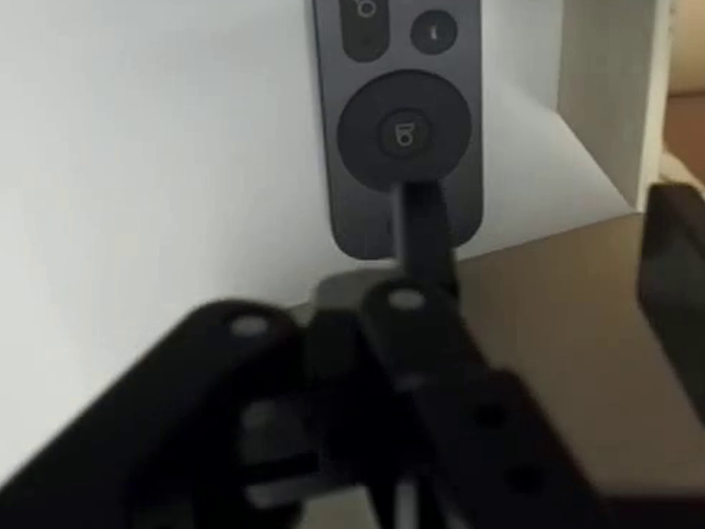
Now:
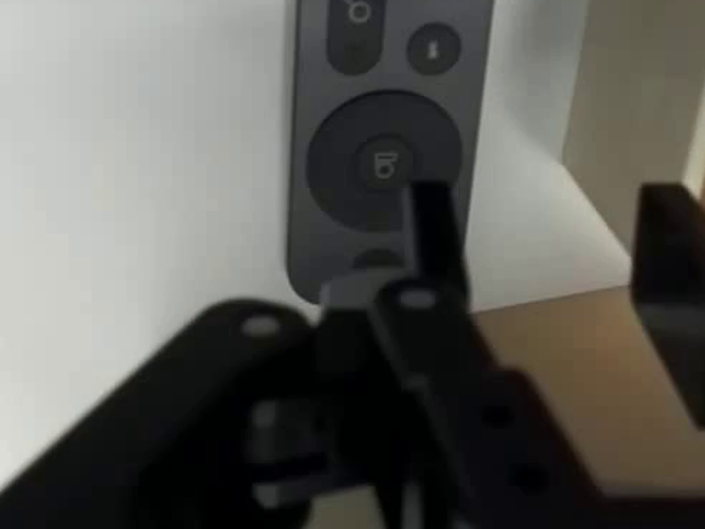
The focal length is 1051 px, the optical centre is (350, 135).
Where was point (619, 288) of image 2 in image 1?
[624, 227]
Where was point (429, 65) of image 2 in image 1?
[432, 46]
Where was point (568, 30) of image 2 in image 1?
[549, 0]
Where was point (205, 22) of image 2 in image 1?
[237, 28]
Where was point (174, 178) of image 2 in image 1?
[225, 162]
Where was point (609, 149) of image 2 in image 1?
[592, 99]
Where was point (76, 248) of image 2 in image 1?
[150, 230]
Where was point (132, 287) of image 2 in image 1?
[201, 258]
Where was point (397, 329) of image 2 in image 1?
on the gripper
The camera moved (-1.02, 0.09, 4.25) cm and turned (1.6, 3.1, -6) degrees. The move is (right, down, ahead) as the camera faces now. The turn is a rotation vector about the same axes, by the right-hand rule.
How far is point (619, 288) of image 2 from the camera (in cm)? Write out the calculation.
Match in image 1: (624, 227)
Lens distortion: small
Corrected for the turn = (624, 227) rotated by (-1.6, -3.1, 6) degrees = (552, 280)
Parallax in x = 552 − 619 = -67 px
Pixels from centre = 552 − 350 = 202 px
Depth = (focal length × move right − pixels from centre × move ahead) ÷ parallax = (1051 × (-1.02) − 202 × 4.25) ÷ (-67) = (-1072.02 − 858.5) ÷ (-67) = -1930.52 ÷ (-67) = 28.8 cm
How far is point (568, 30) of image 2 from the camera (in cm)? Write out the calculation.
Match in image 1: (549, 0)
Lens distortion: small
Corrected for the turn = (549, 0) rotated by (-1.6, -3.1, 6) degrees = (502, 49)
Parallax in x = 502 − 568 = -66 px
Pixels from centre = 502 − 350 = 152 px
Depth = (focal length × move right − pixels from centre × move ahead) ÷ parallax = (1051 × (-1.02) − 152 × 4.25) ÷ (-66) = (-1072.02 − 646) ÷ (-66) = -1718.02 ÷ (-66) = 26.0 cm
